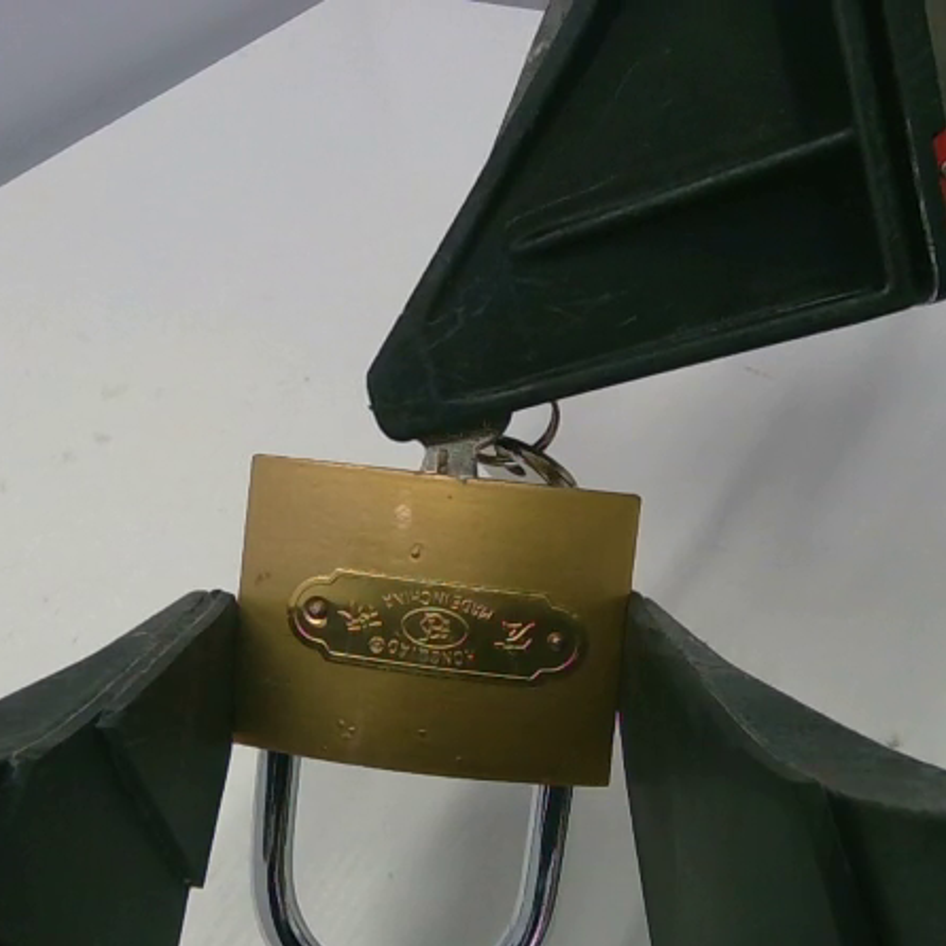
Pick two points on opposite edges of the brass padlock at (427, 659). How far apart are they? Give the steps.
True size ≈ 4.9 cm
Edge pixels: (416, 770), (446, 475)
Size in the image = √((446 − 416)² + (770 − 475)²) = 297 px
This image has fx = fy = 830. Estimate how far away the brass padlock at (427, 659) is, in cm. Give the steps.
Depth = focal length × true size / size in the image = 830 × 4.9 / 297 = 13.7 cm
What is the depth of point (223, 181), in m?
0.507
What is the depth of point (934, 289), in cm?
10.9
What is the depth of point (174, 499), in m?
0.339
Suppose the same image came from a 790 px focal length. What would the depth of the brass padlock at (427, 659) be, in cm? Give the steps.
Depth = focal length × true size / size in the image = 790 × 4.9 / 297 = 13.0 cm
